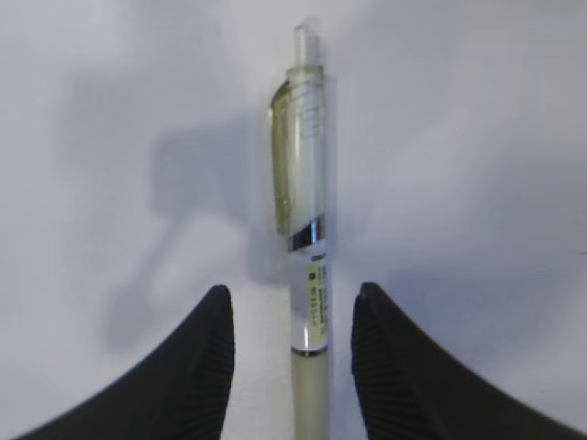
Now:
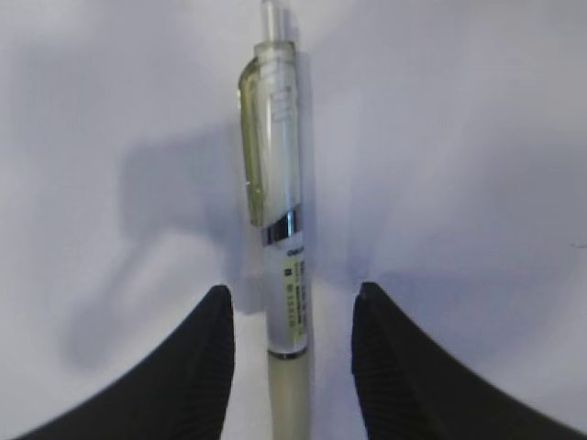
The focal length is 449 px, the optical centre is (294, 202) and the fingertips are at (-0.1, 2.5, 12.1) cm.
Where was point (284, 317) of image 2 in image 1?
[308, 317]
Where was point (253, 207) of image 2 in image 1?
[280, 217]
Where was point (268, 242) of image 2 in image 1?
[293, 248]
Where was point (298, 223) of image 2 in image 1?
[321, 231]
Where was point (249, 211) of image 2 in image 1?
[276, 219]
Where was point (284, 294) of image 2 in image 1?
[308, 296]
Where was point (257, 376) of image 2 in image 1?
[281, 372]
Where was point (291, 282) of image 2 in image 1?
[314, 285]
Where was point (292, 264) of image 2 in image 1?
[315, 268]
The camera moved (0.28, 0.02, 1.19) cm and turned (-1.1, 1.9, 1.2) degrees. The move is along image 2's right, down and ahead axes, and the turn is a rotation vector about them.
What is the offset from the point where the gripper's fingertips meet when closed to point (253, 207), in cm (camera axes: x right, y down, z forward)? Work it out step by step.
Match in image 1: (280, 217)
Lens distortion: small
Corrected for the turn = (280, 217) rotated by (1.1, -1.9, -1.2) degrees = (265, 209)
Parallax in x = 265 − 253 = 12 px
Pixels from centre = 265 − 294 = -29 px
Depth = (focal length × move right − pixels from centre × move ahead) ÷ parallax = (449 × 0.28 − (-29) × 1.19) ÷ 12 = (125.72 − (-34.51)) ÷ 12 = 160.23 ÷ 12 = 13.4 cm
Right of the camera = (x − centre x) × depth ÷ focal length = (253 − 294) × 13.4 ÷ 449 = -1.2 cm
Down from the camera = (y − centre y) × depth ÷ focal length = (207 − 202) × 13.4 ÷ 449 = 0.1 cm
From the fingertips = (right, down, depth) − fingertips = (-1.2, 0.1, 13.4) − (-0.1, 2.5, 12.1) = (-1.1, -2.4, 1.3) cm
Between the fingers? no
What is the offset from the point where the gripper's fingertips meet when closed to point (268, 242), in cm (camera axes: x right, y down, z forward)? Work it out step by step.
Match in image 1: (293, 248)
Lens distortion: small
Corrected for the turn = (293, 248) rotated by (1.1, -1.9, -1.2) degrees = (279, 239)
Parallax in x = 279 − 268 = 11 px
Pixels from centre = 279 − 294 = -15 px
Depth = (focal length × move right − pixels from centre × move ahead) ÷ parallax = (449 × 0.28 − (-15) × 1.19) ÷ 11 = (125.72 − (-17.85)) ÷ 11 = 143.57 ÷ 11 = 13.1 cm
Right of the camera = (x − centre x) × depth ÷ focal length = (268 − 294) × 13.1 ÷ 449 = -0.8 cm
Down from the camera = (y − centre y) × depth ÷ focal length = (242 − 202) × 13.1 ÷ 449 = 1.2 cm
From the fingertips = (right, down, depth) − fingertips = (-0.8, 1.2, 13.1) − (-0.1, 2.5, 12.1) = (-0.7, -1.3, 1.0) cm
Between the fingers? maybe
